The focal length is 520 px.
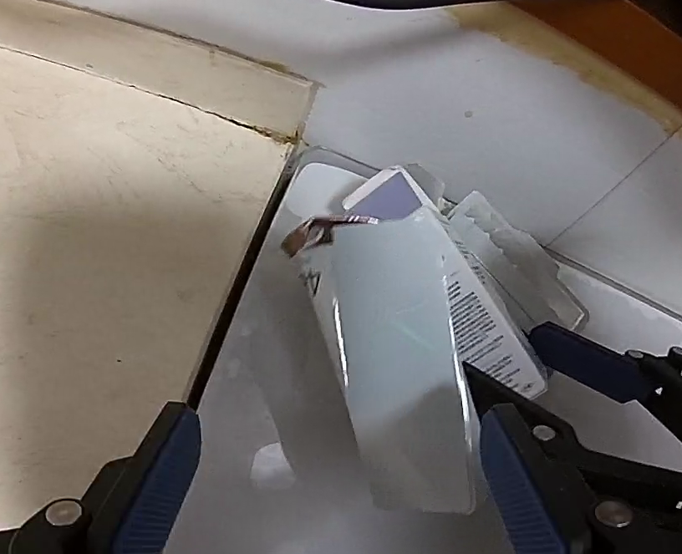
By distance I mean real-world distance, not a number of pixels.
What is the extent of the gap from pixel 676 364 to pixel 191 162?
0.236 metres

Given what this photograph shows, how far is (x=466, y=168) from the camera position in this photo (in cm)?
24.6

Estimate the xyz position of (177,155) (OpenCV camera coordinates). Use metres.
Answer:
(-0.079, -0.059, 0.238)

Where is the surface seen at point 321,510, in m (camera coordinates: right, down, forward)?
(-0.008, 0.090, 0.187)

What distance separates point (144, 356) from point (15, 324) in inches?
2.27

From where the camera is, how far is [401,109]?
226mm

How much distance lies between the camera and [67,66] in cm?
24.4

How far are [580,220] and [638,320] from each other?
90 millimetres

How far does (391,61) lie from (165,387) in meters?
0.162

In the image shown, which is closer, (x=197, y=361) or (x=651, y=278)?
(x=197, y=361)

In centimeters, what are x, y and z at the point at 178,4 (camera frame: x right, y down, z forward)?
(-7.3, -12.2, 20.1)

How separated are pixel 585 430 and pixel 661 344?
99mm

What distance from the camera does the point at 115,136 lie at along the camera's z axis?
9.17 inches

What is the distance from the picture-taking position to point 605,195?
9.23 inches

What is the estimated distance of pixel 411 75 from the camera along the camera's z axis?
0.210m

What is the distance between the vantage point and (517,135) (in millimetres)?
221

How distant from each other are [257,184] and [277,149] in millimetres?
24

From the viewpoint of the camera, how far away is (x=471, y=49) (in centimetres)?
19.1

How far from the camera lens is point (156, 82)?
0.243m
